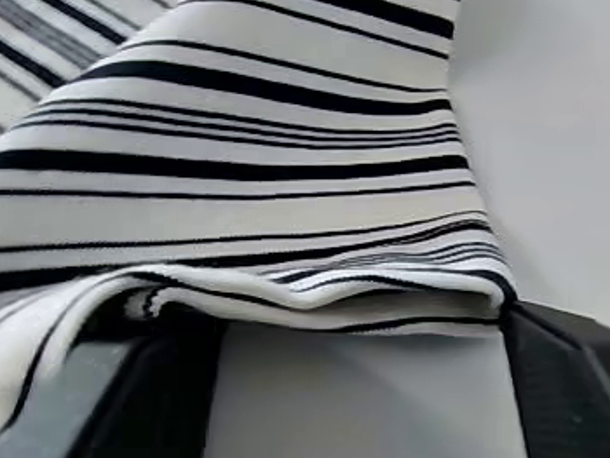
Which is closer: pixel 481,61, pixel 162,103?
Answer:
pixel 162,103
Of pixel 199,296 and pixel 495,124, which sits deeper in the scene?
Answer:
pixel 495,124
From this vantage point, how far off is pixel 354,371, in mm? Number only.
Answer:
97
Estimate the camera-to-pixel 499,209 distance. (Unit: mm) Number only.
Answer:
116
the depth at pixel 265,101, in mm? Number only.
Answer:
126
